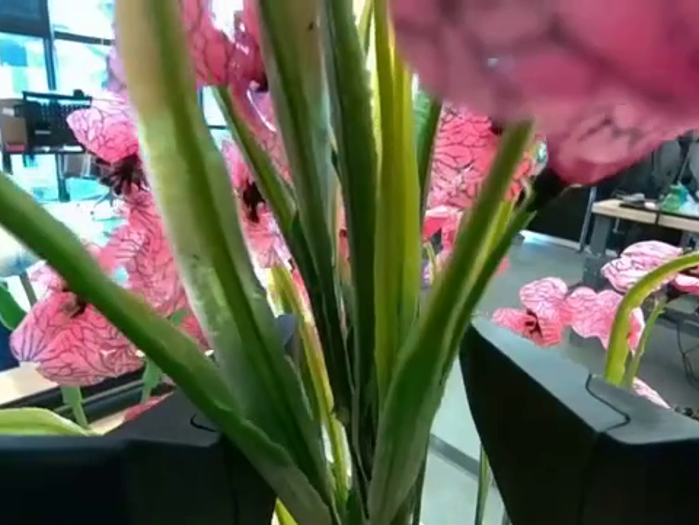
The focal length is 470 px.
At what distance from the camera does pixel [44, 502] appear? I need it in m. That's 0.036 m.
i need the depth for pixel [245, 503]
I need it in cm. About 6.7 cm.
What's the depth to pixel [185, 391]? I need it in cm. It's about 6.9 cm away.
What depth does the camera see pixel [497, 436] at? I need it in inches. The depth is 3.5 in.
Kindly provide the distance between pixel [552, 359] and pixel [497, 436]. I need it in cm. Looks like 1.9 cm.
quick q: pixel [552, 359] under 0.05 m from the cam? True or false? False
